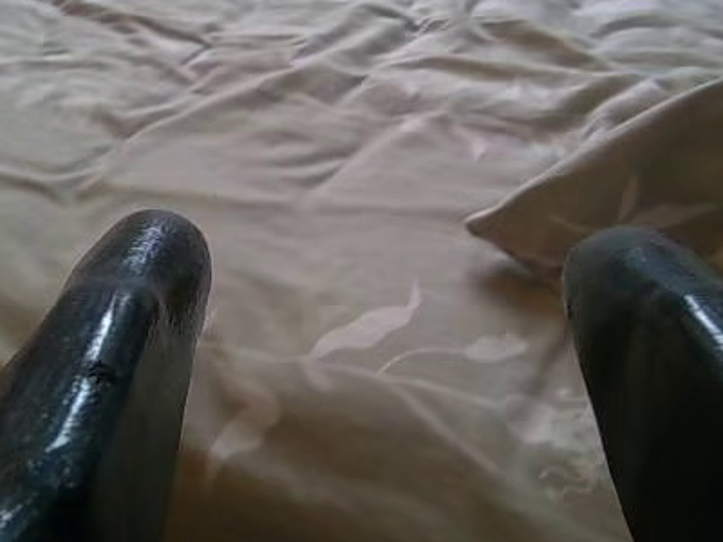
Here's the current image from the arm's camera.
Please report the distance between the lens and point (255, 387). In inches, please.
14.2 inches
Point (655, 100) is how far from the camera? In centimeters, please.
48.9 centimeters
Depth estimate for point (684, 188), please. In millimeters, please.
368 millimeters
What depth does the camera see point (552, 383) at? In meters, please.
0.355 meters
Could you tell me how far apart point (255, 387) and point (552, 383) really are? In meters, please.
0.143 meters
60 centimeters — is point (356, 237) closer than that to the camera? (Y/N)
Y
